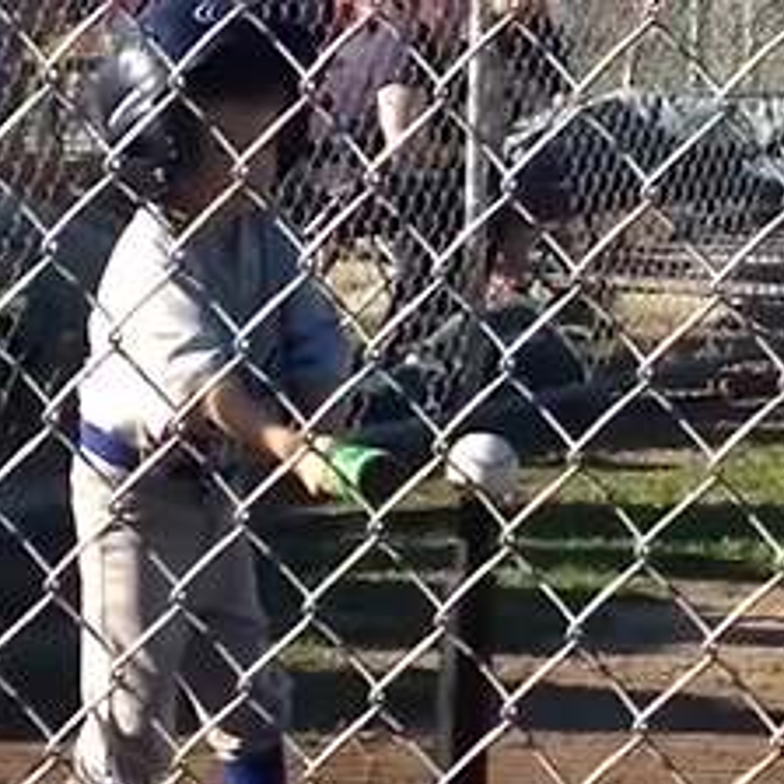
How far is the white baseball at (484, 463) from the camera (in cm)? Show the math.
Edge pixels: (445, 474), (523, 474)
Physical size ≈ 10.2 cm
Size in the image = 523 - 445 = 78 px
Focal length ≈ 3810 px
Distance from the camera = focal length · physical size / size in the image = 3810 · 10.2 / 78 = 498.2 cm
